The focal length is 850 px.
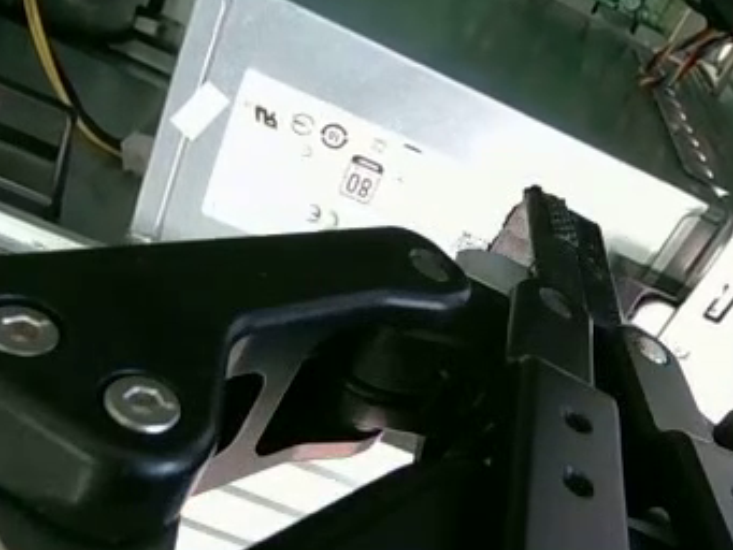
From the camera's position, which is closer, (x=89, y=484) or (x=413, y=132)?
(x=89, y=484)

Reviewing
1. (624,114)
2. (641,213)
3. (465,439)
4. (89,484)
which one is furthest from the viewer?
(624,114)

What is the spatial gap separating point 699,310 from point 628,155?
0.143 feet

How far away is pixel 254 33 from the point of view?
206 mm

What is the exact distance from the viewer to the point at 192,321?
0.293ft

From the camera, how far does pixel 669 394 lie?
0.365 feet

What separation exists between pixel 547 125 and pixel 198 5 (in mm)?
86

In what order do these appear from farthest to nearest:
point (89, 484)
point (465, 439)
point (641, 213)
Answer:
point (641, 213)
point (465, 439)
point (89, 484)

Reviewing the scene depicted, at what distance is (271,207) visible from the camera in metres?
0.228

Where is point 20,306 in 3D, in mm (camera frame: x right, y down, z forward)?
(-32, 3, 84)

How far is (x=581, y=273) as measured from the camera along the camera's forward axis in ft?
0.441

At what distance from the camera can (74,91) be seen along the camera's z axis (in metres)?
0.340

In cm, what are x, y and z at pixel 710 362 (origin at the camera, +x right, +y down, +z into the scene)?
(9.1, 2.3, 21.4)

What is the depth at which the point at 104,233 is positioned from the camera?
0.799 feet

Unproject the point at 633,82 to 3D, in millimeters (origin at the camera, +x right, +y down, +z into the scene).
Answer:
(89, -64, 276)

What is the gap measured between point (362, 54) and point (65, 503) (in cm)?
15.0

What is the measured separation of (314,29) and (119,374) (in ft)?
0.459

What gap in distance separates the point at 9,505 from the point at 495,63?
0.183 metres

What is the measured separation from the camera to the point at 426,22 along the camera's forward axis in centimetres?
23.3

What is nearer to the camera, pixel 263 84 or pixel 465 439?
pixel 465 439

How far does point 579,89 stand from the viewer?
0.241m

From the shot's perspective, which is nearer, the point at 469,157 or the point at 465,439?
the point at 465,439

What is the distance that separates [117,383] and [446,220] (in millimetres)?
151
